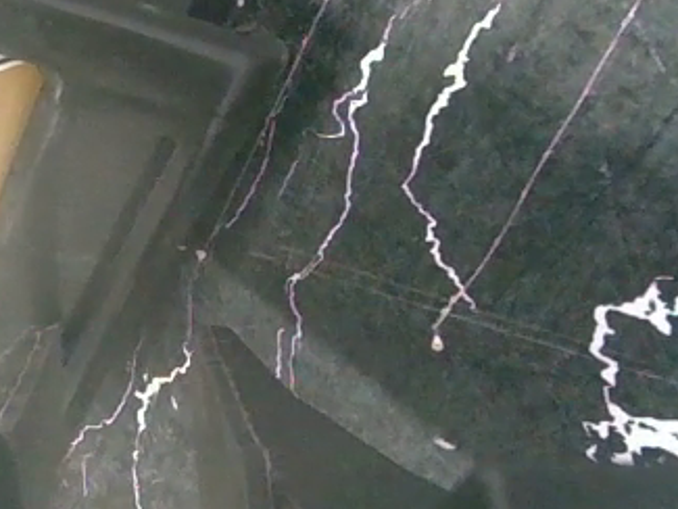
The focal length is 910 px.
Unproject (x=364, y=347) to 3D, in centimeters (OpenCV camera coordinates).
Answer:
(0.3, 1.5, 15.7)

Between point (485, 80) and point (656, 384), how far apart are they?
4.7cm

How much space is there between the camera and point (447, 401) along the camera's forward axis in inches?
5.97

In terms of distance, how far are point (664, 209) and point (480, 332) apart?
3.3 cm

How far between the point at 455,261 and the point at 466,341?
0.01m

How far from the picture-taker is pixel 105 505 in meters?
0.21

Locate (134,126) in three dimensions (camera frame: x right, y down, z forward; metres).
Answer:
(-0.027, -0.017, 0.116)

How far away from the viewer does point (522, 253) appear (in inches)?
5.40

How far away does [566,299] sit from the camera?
0.14 metres

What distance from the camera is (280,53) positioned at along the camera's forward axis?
130mm

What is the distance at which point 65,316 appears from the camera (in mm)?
138

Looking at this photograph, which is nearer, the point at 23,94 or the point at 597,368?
the point at 23,94

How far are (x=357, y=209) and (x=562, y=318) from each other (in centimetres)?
3.4

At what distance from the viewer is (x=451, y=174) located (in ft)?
0.46

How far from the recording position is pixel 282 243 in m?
0.16

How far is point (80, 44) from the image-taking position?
4.07 inches

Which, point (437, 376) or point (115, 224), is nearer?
point (115, 224)

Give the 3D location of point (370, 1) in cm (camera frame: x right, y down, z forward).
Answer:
(0.4, -3.7, 13.6)

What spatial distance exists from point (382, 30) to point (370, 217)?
3.0cm
